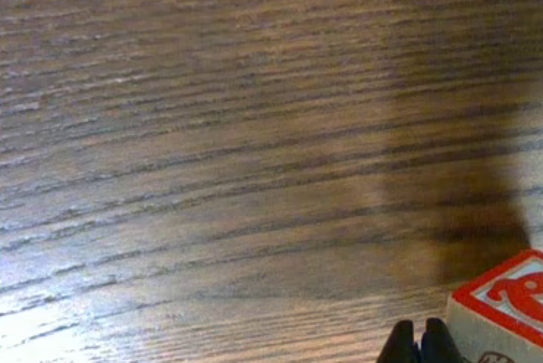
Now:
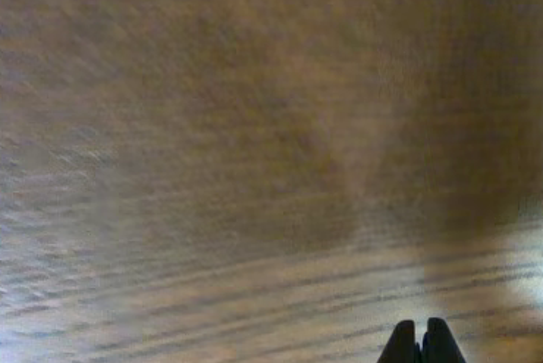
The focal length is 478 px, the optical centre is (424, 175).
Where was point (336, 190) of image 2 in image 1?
[157, 44]
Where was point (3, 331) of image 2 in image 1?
out of view
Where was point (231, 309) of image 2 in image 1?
[55, 203]
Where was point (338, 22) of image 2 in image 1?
out of view
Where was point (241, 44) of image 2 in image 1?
out of view
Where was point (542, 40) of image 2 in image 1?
out of view
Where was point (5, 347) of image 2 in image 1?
out of view
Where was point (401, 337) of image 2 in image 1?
on the gripper
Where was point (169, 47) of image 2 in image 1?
out of view
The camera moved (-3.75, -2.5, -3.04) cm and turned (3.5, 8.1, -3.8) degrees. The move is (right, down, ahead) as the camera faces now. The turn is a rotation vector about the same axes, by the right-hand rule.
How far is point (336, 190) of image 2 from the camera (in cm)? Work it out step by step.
Match in image 1: (157, 44)
Lens distortion: small
Corrected for the turn = (157, 44) rotated by (-3.5, -8.1, 3.8) degrees = (75, 43)
Shift in x = 75 - 336 = -261 px
Pixels from centre = 75 - 424 = -349 px
Depth = (focal length * move right - pixels from centre * move ahead) / shift = (478 * (-3.75) - (-349) * (-3.04)) / (-261) = (-1792.5 - 1060.96) / (-261) = -2853.46 / (-261) = 10.9 cm
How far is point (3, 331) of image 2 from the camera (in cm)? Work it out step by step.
Match in image 1: out of view, so can't triangulate
Depth by eye ≈ 9.5 cm
